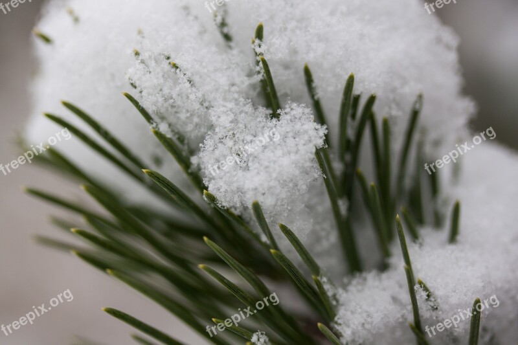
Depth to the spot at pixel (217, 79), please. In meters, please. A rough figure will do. The spot at pixel (217, 79) sits about 0.10 meters away.
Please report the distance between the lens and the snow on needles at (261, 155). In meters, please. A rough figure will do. 0.10 meters from the camera.
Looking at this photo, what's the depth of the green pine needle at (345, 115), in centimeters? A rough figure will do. Approximately 11 centimeters.
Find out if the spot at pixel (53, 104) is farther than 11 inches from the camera no
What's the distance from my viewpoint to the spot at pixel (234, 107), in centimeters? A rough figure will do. It's about 10 centimeters away.
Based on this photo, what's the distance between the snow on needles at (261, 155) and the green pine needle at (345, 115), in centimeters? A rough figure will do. Somewhere around 2 centimeters.
